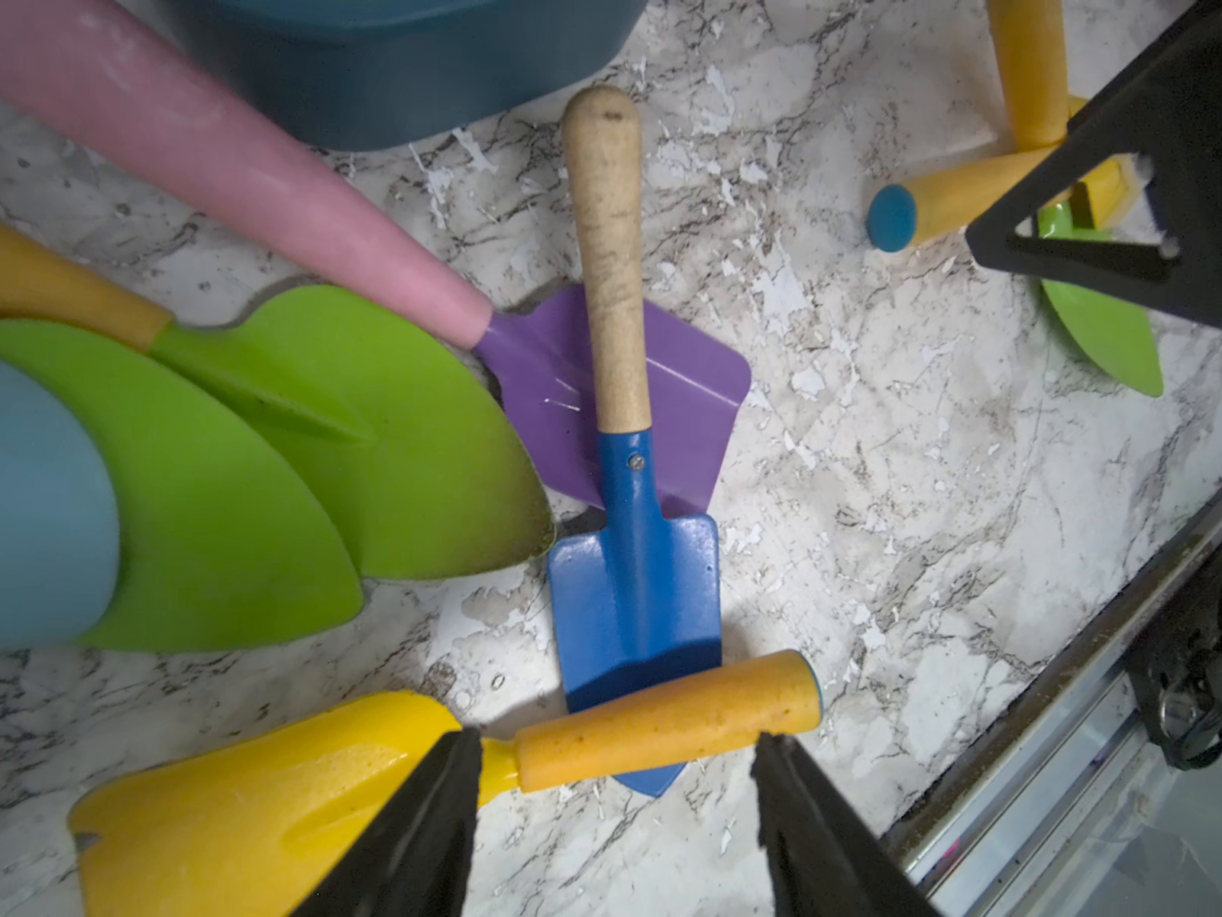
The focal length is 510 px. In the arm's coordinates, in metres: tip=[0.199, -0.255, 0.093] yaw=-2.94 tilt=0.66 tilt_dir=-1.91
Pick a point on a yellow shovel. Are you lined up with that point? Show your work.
Yellow shovel: at (670, 718)
Going straight down, the gripper lands at: (524, 649)
Offset right in the image ≈ 0.040 m
Offset up in the image ≈ -0.017 m
Image right, in the arm's axes = (cos(yaw), sin(yaw)) = (cos(-2.94), sin(-2.94)) = (-0.980, -0.200)
Image up, in the arm's axes = (-sin(yaw), cos(yaw)) = (0.200, -0.980)
Move = offset right × image right + offset up × image up = 0.040 × (-0.980, -0.200) + (-0.017) × (0.200, -0.980) = (-0.043, 0.009) m
New position = tip + move = (0.199, -0.255) + (-0.043, 0.009) = (0.156, -0.246) m
Distance to move = √((-0.043)² + 0.009²) = 0.044 m
Lined up (within 0.02 m)? 0.044 ≥ 0.02, so no
